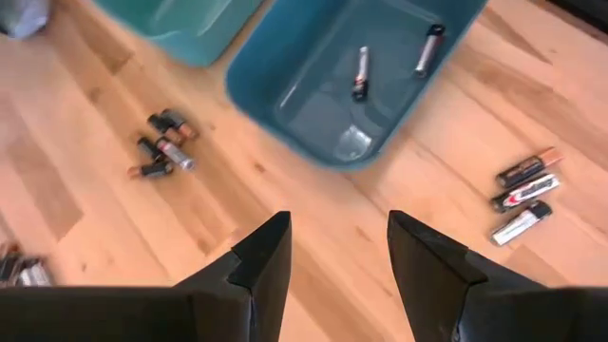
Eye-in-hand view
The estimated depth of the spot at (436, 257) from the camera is 7.0 cm.
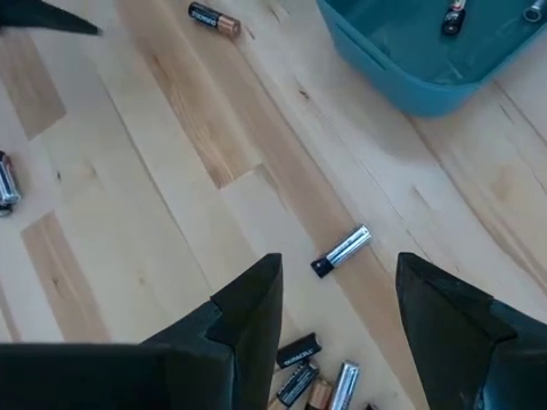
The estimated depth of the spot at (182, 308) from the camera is 30.0 cm.
